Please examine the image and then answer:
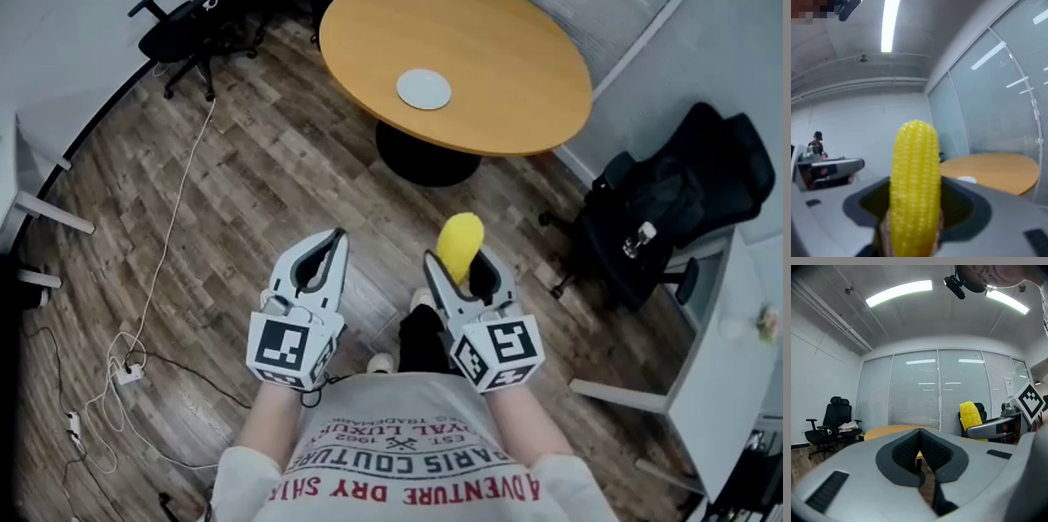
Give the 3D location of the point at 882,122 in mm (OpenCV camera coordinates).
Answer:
(-1021, -178, 2307)

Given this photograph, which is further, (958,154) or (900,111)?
(900,111)

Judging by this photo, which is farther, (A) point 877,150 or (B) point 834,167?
(A) point 877,150

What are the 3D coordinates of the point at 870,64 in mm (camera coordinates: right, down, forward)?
(-1271, -1742, 1920)

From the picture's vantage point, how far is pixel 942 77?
6.027ft

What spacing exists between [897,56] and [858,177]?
3.52 m

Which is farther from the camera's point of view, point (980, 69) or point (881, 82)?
point (881, 82)

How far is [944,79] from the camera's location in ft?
5.99

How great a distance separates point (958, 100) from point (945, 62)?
906 millimetres

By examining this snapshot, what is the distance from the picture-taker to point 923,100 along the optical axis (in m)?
2.81

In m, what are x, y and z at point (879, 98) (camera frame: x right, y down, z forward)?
(-1.165, -0.882, 2.389)

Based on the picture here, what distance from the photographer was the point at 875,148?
2.13m

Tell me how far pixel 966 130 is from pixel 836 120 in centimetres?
316.4

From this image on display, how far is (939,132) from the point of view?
91.82 inches

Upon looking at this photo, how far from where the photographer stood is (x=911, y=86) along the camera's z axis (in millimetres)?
2798

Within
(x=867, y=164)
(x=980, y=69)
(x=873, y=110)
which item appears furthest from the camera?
(x=873, y=110)

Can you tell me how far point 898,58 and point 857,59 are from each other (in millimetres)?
1162

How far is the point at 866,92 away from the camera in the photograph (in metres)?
2.30

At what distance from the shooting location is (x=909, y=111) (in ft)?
8.54

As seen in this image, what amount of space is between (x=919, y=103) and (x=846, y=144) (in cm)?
243.4

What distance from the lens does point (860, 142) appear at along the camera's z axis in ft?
6.69

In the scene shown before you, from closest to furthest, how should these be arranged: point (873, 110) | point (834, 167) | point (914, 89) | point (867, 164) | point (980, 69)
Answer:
point (834, 167), point (980, 69), point (867, 164), point (873, 110), point (914, 89)

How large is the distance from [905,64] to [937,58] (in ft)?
3.01
